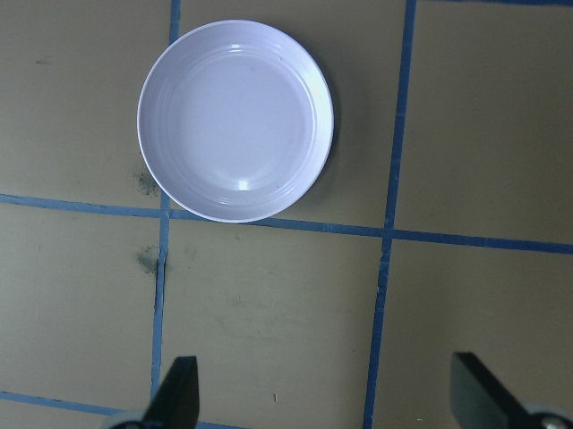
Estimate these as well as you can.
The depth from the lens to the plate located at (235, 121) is 43.1 cm.
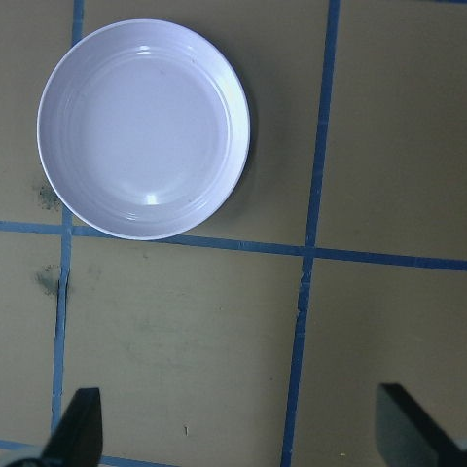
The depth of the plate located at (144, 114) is 42.9 cm.
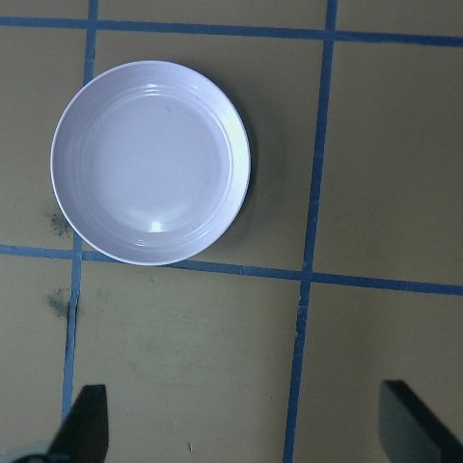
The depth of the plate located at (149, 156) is 45.5 cm.
